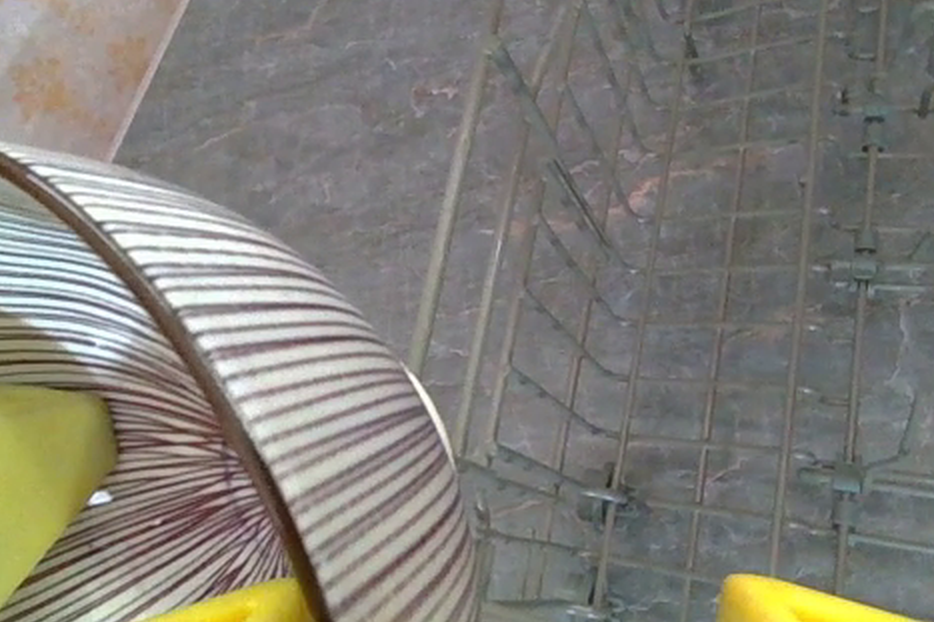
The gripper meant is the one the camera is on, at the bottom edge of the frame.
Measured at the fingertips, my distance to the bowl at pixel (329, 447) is 0.04 m.
